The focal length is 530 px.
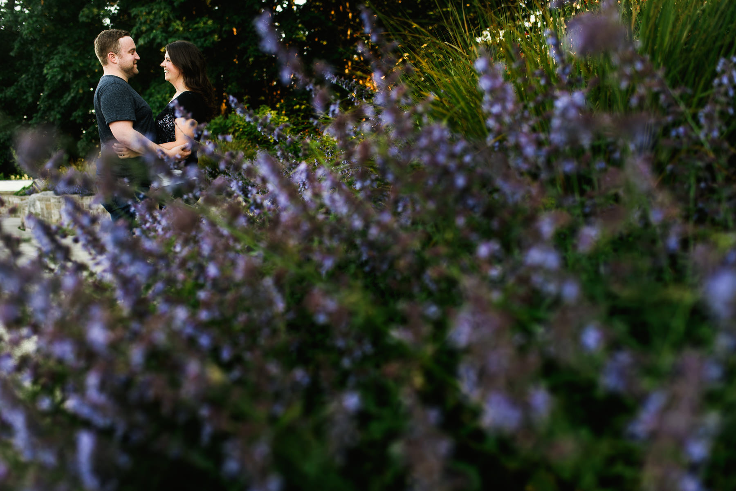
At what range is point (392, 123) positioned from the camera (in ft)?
6.70

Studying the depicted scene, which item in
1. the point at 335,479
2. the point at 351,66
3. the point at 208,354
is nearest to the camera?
the point at 335,479

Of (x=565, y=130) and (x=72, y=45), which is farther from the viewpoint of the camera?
(x=72, y=45)

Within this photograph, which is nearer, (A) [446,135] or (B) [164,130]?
(A) [446,135]

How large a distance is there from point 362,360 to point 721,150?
155 cm

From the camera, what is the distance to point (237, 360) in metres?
1.58

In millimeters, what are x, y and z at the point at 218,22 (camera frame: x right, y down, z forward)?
(-3811, -5682, 13398)

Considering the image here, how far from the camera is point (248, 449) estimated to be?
967mm

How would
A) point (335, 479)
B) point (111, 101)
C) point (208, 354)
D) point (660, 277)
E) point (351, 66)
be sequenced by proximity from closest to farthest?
point (335, 479) < point (208, 354) < point (660, 277) < point (111, 101) < point (351, 66)

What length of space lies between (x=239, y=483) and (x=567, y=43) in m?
3.15

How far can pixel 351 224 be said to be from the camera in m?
1.79

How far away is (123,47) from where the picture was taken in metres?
3.97

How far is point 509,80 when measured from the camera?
294cm

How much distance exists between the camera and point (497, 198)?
1.74 metres

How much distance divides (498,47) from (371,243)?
275 centimetres

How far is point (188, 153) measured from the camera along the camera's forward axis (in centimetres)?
321

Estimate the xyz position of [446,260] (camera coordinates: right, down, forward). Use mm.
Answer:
(228, 42, 1535)

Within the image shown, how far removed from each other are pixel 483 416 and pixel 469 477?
0.51ft

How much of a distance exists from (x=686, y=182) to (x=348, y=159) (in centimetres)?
129

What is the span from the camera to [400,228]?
5.92 feet

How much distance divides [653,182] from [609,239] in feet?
0.68

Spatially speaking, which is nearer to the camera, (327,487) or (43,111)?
(327,487)

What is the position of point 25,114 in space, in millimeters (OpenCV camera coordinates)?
(-13543, -5177, 20812)
